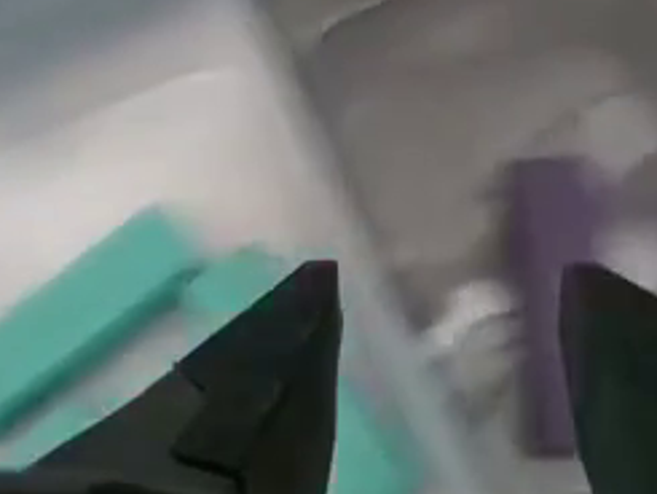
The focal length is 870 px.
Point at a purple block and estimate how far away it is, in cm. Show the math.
Position in the image: (548, 186)
Edge pixels: (553, 159), (553, 455)
Size in pixels = 455 − 159 = 296 px
Actual size ≈ 7.8 cm
Distance from the camera = focal length × actual size ÷ size in pixels = 870 × 7.8 ÷ 296 = 22.9 cm
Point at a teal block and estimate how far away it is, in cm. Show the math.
Position in the image: (79, 315)
Edge pixels: (39, 289), (95, 364)
Size in pixels = √((95 − 39)² + (364 − 289)²) = 94 px
Actual size ≈ 2.5 cm
Distance from the camera = focal length × actual size ÷ size in pixels = 870 × 2.5 ÷ 94 = 23.1 cm
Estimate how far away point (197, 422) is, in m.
0.067
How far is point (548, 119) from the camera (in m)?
0.262
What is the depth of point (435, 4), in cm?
28.0
